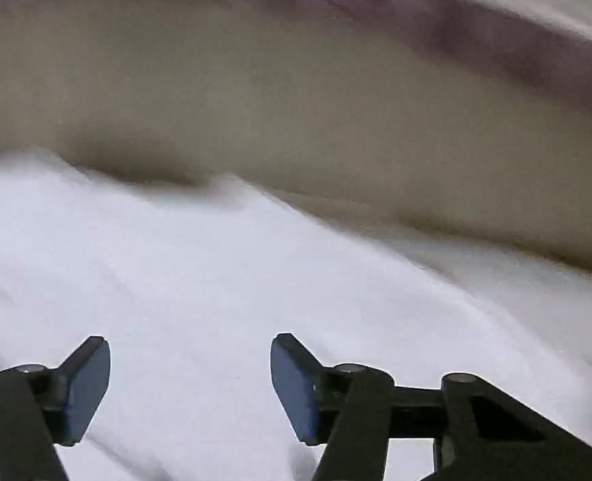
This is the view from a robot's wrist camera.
The distance from the camera to pixel column 112, row 154 is 47 cm.
Measured from the camera, pixel column 295, row 3 is 34 cm away.
Along the camera's viewing axis, pixel column 102, row 117 is 45 cm out.
